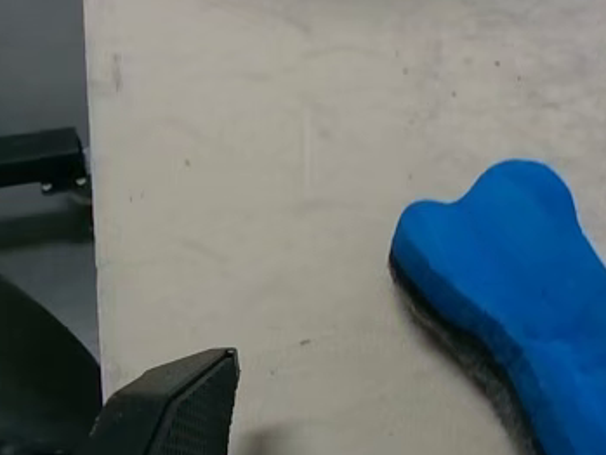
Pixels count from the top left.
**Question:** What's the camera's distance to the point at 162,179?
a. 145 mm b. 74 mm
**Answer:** a

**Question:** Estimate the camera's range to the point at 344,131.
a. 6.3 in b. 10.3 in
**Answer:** a

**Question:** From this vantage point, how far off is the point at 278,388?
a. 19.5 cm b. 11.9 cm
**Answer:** b

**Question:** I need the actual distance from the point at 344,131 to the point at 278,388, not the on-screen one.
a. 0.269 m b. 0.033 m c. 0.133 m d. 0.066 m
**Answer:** d

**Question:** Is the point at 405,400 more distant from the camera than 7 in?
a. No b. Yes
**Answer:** a

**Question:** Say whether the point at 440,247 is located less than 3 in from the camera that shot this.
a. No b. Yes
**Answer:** a

